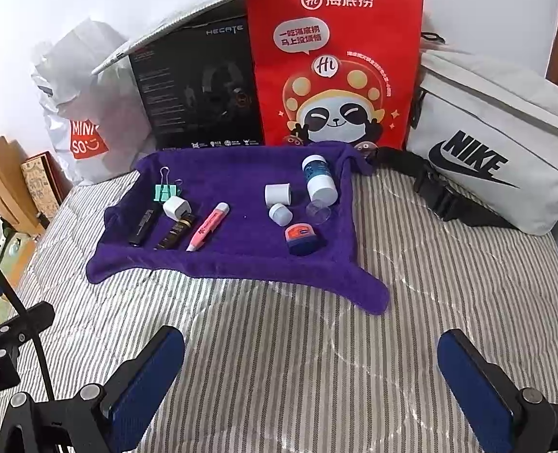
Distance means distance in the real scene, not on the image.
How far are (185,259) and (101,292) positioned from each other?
0.15 meters

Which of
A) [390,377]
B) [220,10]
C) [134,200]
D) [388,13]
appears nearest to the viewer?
[390,377]

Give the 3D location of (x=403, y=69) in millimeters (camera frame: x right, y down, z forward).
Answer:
(165, -222, 345)

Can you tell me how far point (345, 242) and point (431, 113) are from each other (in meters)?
0.24

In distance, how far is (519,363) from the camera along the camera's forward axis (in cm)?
21.5

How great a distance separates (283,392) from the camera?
0.25m

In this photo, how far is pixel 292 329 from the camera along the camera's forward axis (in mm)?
292

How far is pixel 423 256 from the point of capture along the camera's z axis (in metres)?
0.33

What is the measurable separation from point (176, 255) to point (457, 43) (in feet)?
1.80

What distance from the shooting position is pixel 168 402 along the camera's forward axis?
9.79 inches

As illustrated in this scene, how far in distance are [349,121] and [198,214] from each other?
0.26 metres

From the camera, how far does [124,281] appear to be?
35.9cm

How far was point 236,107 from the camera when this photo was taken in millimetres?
451

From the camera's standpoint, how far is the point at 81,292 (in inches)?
13.98

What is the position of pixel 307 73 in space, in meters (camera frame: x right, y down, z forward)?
(0.035, -0.215, 0.378)

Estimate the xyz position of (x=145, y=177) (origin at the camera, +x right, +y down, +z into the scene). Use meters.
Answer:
(-0.222, -0.082, 0.454)

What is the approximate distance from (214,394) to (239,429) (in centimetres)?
4.3

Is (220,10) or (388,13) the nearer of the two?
(388,13)

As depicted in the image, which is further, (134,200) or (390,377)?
(134,200)

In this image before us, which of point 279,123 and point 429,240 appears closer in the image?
point 429,240

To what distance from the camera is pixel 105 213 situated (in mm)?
387

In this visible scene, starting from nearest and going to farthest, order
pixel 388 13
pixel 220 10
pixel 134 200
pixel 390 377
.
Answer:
pixel 390 377 < pixel 388 13 < pixel 220 10 < pixel 134 200

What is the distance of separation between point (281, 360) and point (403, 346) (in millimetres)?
122
